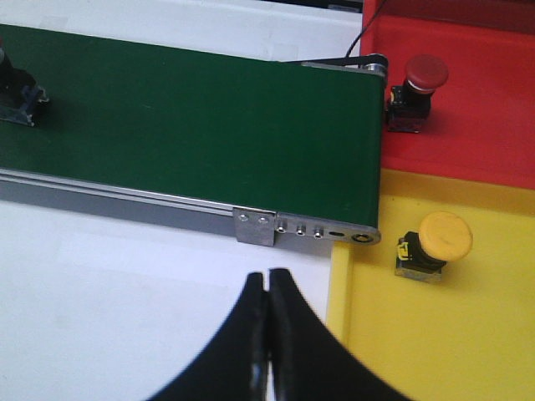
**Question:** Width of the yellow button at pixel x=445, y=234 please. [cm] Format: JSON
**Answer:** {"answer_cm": 3.6}

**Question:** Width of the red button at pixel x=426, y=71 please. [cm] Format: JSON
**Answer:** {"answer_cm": 3.6}

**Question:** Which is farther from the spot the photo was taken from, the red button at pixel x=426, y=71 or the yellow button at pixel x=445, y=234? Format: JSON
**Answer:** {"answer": "red button"}

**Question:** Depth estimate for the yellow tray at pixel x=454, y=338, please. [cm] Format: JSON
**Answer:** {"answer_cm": 33.5}

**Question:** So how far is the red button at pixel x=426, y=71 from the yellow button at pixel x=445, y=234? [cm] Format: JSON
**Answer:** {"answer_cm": 15.3}

